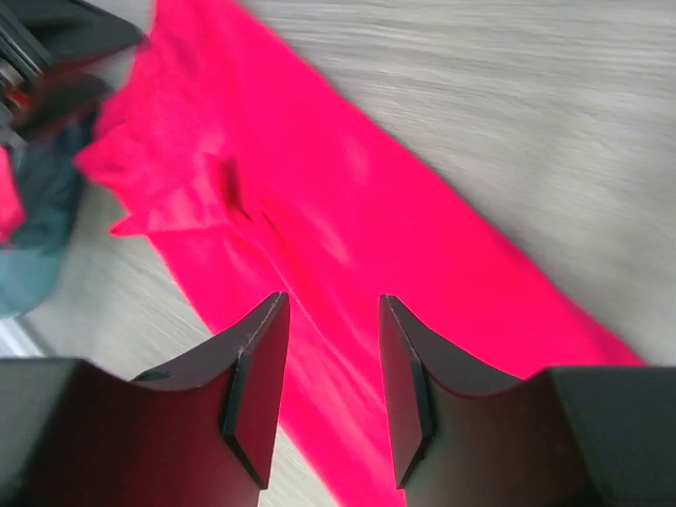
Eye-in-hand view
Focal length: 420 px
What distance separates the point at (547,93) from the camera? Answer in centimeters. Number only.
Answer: 20.2
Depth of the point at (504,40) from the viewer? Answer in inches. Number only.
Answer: 8.4
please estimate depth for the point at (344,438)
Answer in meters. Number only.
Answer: 0.268
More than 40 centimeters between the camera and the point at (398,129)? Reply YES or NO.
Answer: NO.
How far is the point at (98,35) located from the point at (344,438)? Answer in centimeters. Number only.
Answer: 28.7
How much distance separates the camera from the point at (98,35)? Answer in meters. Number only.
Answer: 0.236
